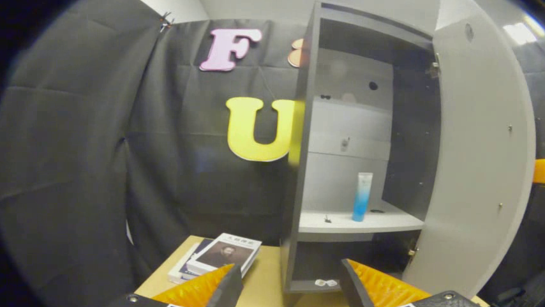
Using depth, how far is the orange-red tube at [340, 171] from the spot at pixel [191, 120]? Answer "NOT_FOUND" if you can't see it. NOT_FOUND
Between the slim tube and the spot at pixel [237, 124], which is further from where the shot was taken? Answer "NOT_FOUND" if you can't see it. Looking at the spot at pixel [237, 124] and the slim tube, the one further back is the spot at pixel [237, 124].
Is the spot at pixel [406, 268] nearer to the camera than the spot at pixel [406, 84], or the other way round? Comparing the spot at pixel [406, 84] and the spot at pixel [406, 268], the smaller distance from the camera belongs to the spot at pixel [406, 268].
